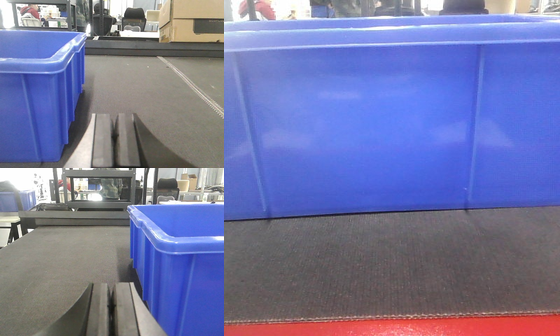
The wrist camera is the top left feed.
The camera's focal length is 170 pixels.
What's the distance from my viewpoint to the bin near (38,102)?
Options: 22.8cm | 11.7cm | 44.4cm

22.8cm

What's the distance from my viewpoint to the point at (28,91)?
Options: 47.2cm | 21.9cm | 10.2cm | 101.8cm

21.9cm

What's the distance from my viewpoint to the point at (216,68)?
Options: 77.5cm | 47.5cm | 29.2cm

77.5cm

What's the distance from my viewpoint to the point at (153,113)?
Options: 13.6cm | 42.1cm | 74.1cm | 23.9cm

42.1cm

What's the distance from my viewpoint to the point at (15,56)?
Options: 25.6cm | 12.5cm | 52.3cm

52.3cm

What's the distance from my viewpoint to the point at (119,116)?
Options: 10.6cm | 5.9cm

10.6cm

